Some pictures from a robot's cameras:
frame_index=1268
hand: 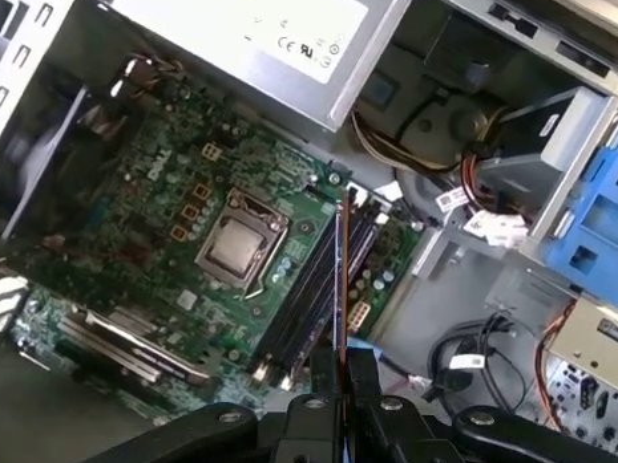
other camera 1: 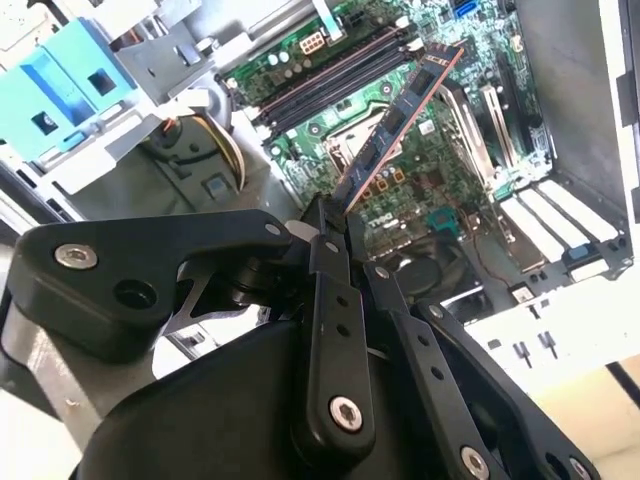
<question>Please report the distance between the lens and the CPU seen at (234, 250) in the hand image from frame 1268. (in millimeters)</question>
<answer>400 mm</answer>
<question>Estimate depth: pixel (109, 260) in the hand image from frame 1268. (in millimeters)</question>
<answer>408 mm</answer>
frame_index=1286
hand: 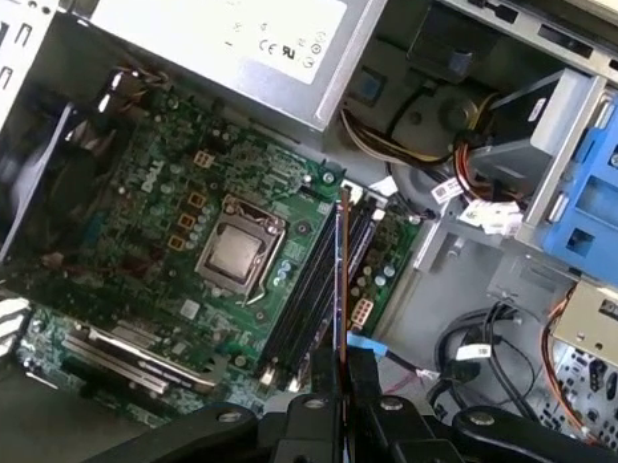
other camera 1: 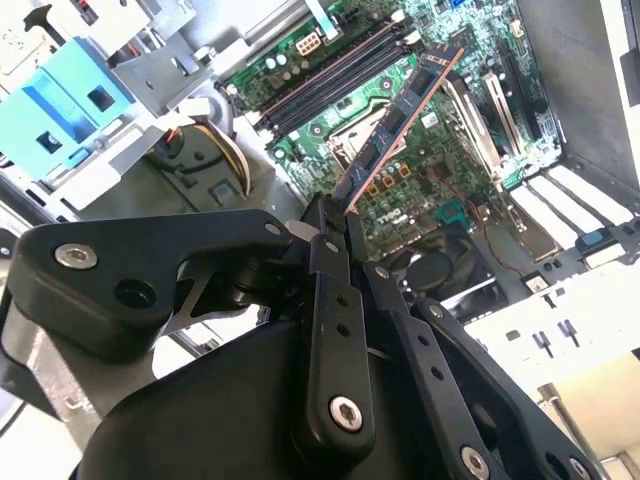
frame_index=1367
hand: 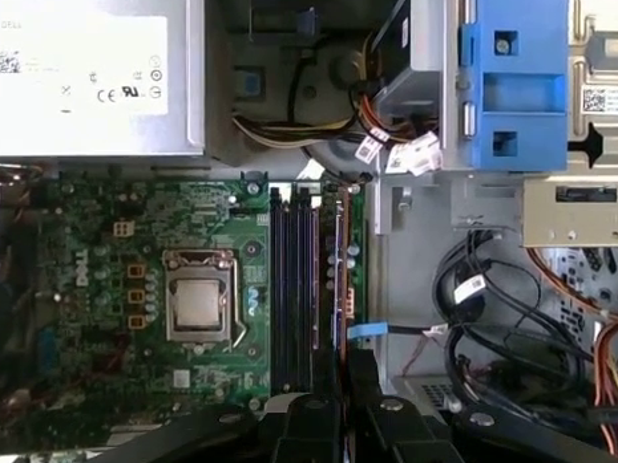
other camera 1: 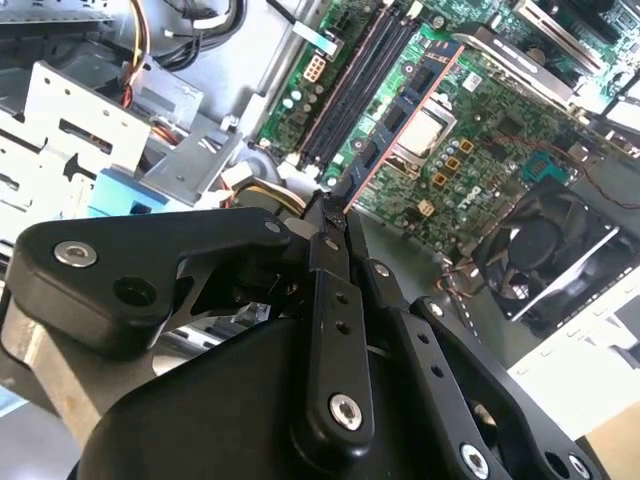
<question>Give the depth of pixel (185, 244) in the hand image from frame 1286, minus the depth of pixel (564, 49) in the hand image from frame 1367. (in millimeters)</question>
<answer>177 mm</answer>
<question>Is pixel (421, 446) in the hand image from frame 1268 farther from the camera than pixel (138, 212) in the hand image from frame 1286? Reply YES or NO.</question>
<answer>NO</answer>
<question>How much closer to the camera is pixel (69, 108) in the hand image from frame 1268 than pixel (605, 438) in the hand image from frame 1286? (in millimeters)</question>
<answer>75 mm</answer>
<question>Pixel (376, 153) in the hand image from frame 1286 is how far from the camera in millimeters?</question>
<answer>392 mm</answer>
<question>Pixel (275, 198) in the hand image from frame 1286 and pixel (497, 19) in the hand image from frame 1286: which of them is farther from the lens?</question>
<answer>pixel (275, 198) in the hand image from frame 1286</answer>
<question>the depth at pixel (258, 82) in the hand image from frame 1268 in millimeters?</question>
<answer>254 mm</answer>
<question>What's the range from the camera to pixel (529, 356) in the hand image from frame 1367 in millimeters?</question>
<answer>396 mm</answer>
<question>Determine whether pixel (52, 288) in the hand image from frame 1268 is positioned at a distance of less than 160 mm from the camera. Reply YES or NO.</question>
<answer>NO</answer>
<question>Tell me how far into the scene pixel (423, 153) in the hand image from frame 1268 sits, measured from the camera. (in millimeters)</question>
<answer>404 mm</answer>
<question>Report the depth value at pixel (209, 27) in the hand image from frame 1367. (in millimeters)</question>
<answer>240 mm</answer>
